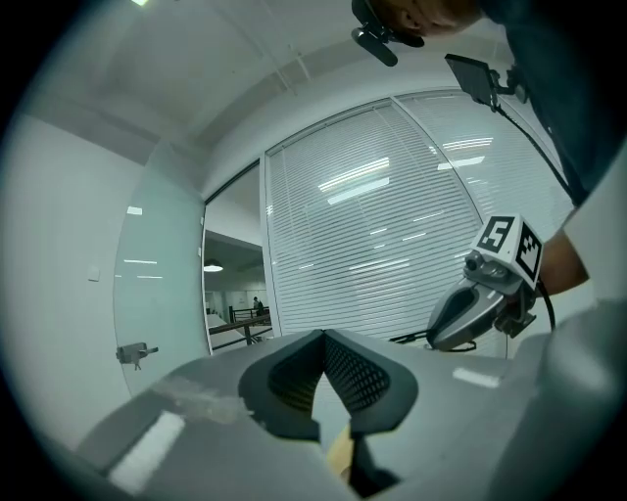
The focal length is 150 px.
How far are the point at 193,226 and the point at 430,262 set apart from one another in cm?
174.5

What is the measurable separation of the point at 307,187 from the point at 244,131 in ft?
4.230

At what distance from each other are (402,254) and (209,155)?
8.149 feet

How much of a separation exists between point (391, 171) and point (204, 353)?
6.003 feet

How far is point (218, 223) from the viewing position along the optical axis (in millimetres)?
1680

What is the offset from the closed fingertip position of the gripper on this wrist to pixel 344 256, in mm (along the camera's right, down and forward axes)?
(130, -31, 570)

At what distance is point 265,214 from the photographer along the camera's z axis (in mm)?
893

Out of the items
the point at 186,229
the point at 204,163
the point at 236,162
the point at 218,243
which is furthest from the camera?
the point at 218,243

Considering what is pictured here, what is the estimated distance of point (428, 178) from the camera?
22.47 inches

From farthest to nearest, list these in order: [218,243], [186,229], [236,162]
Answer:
[218,243], [236,162], [186,229]

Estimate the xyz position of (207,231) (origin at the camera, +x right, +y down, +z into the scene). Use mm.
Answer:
(-1284, -248, 1529)

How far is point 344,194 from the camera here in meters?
0.734

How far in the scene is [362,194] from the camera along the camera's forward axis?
695 mm

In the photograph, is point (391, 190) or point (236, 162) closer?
point (391, 190)

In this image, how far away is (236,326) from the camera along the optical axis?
1.552m

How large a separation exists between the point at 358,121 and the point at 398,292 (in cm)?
106.8

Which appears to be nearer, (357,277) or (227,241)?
(357,277)

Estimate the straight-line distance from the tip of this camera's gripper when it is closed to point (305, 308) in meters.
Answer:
0.635

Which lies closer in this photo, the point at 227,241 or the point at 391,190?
the point at 391,190

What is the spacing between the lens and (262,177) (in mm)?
976

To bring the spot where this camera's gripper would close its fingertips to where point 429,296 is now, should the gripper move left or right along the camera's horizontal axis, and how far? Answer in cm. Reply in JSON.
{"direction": "right", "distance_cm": 46.6}

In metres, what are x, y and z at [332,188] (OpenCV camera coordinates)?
(0.098, -0.350, 0.767)

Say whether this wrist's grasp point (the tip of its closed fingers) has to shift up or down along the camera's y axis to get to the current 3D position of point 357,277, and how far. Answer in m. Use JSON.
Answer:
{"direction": "down", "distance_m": 0.060}

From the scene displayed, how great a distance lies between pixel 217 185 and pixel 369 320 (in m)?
1.644

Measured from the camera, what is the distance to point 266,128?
109.8cm

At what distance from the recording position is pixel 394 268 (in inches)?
23.08

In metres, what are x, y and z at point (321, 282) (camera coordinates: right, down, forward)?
(0.034, 0.145, 0.697)
